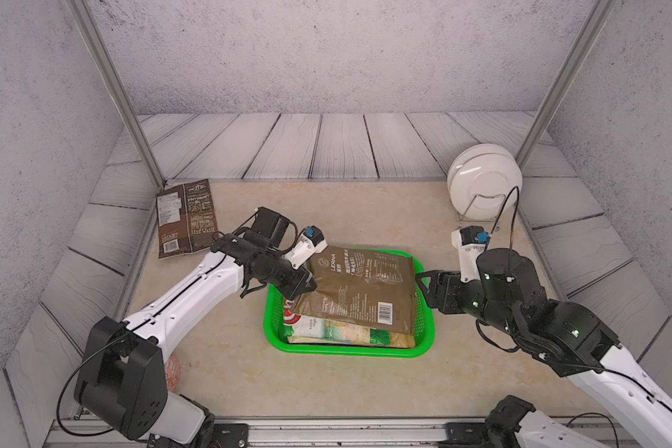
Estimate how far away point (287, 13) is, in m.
0.874
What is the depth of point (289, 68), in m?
0.975
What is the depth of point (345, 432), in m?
0.769
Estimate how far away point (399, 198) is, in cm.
119.4
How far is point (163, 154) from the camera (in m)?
1.188
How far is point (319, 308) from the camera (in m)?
0.811
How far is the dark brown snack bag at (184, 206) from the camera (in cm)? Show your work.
Physical size ~ 16.8 cm
Edges: (156, 211), (212, 201)
Apparent size = sqrt((212 - 156)**2 + (211 - 201)**2) = 57 px
Focal length ~ 370 px
Depth = focal length * physical size / apparent size = 370 * 16.8 / 57 = 109.1 cm
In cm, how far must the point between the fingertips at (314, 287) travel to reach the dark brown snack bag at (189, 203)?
55.3
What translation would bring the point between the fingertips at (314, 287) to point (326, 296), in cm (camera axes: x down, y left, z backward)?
1.7, -2.6, 0.4
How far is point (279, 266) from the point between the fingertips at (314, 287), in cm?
14.4
